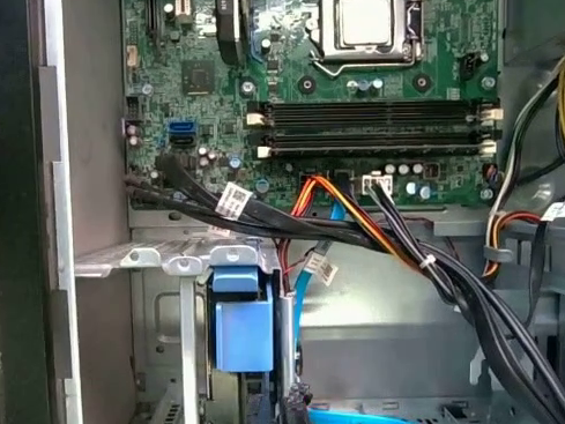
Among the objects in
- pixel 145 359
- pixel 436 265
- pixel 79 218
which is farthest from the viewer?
pixel 145 359

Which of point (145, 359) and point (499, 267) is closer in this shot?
point (499, 267)

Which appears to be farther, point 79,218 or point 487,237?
point 487,237

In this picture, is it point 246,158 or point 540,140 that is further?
point 540,140

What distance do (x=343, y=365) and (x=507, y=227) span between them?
0.474 feet

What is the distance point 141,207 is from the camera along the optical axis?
29.9 centimetres

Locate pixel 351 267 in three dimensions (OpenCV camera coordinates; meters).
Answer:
(0.049, 0.040, 0.329)

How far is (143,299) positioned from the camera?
12.37 inches

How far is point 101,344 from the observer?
0.789 ft

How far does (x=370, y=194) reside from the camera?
280mm

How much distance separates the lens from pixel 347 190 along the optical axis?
0.283 m

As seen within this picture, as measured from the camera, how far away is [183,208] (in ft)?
0.814

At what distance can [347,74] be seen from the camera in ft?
1.009

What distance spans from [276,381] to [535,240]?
0.165 metres

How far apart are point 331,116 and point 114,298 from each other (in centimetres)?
17.9

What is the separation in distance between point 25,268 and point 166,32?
0.675 feet

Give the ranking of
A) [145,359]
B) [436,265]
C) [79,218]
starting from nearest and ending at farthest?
[79,218], [436,265], [145,359]

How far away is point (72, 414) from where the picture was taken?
5.99 inches

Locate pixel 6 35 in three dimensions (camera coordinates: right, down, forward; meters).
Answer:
(-0.089, -0.057, 0.143)

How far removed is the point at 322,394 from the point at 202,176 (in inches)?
7.05

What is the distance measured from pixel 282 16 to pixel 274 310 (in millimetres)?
208

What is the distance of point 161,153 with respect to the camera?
30.0cm

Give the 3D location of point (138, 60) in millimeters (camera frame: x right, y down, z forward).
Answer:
(-95, -99, 297)
